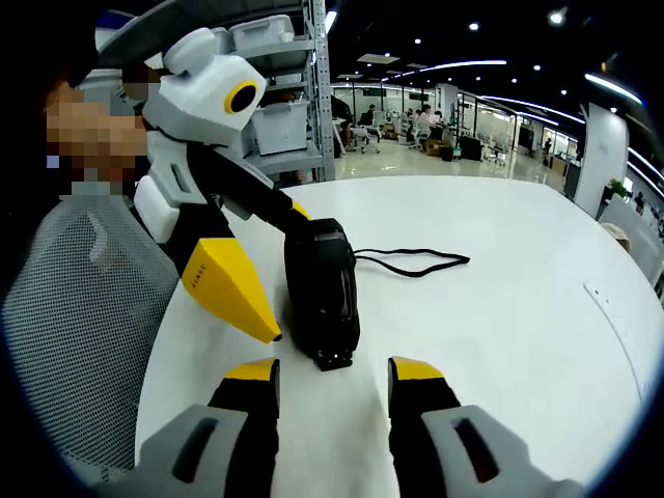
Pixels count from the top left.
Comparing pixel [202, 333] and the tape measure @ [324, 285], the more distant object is pixel [202, 333].
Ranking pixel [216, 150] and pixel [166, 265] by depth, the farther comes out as pixel [166, 265].
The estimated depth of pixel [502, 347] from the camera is 14.6 cm.
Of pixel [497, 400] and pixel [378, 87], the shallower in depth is pixel [497, 400].
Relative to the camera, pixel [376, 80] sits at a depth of 486.5 cm.
